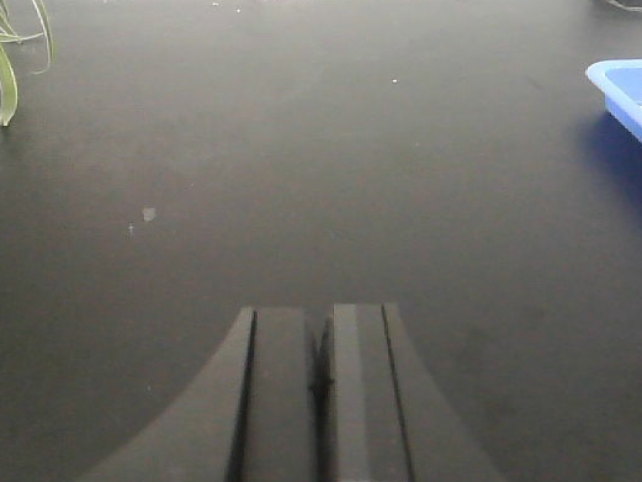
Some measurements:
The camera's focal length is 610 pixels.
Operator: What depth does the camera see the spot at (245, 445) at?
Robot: 8.3 centimeters
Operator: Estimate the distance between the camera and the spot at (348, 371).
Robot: 9.5 centimeters
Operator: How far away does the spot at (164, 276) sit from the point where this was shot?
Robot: 33.1 centimeters
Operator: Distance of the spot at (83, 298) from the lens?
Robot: 31.7 centimeters
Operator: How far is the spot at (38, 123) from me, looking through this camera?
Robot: 47.0 centimeters
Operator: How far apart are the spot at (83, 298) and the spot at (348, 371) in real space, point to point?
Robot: 25.6 centimeters
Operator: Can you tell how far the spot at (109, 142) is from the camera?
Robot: 44.7 centimeters
